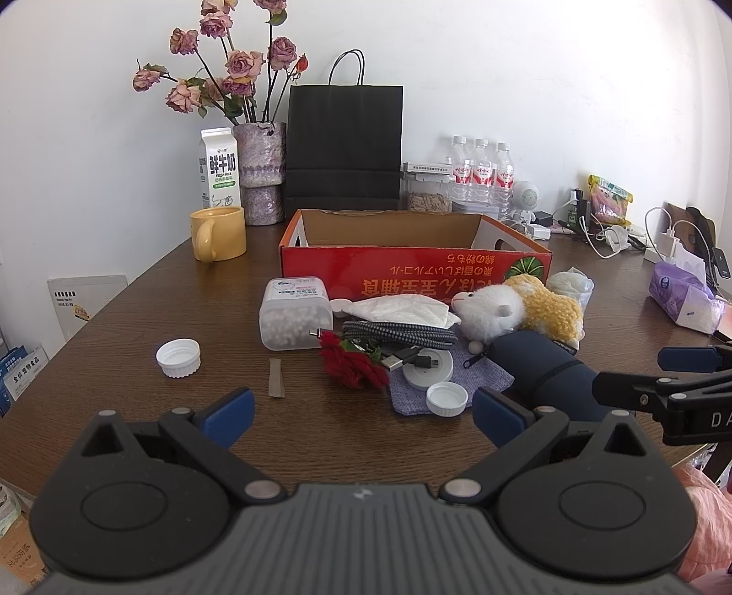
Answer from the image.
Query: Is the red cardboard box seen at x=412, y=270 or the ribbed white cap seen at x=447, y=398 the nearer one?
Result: Comparing the red cardboard box seen at x=412, y=270 and the ribbed white cap seen at x=447, y=398, the smaller distance from the camera belongs to the ribbed white cap.
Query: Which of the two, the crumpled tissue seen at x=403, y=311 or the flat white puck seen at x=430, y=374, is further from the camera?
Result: Measured from the camera, the farther of the crumpled tissue seen at x=403, y=311 and the flat white puck seen at x=430, y=374 is the crumpled tissue.
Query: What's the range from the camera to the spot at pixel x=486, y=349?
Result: In camera coordinates, the spot at pixel x=486, y=349 has a depth of 0.287 m.
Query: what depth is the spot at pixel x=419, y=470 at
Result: In camera coordinates, the spot at pixel x=419, y=470 has a depth of 0.192 m.
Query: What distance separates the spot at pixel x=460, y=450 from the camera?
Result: Looking through the camera, the spot at pixel x=460, y=450 is about 0.206 m away.
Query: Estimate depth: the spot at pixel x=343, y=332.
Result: The distance between the lens and the spot at pixel x=343, y=332 is 0.243 m.
